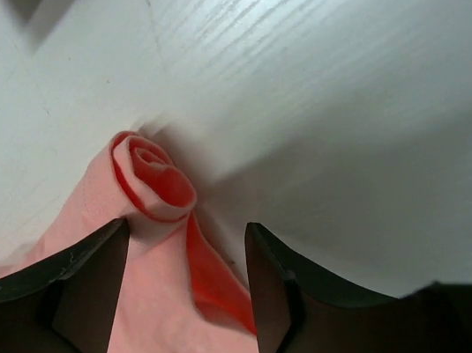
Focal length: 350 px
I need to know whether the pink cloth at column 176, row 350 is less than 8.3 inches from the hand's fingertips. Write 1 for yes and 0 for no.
1
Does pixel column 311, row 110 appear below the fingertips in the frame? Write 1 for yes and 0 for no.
0
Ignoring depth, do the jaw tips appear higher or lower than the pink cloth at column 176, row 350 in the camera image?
higher
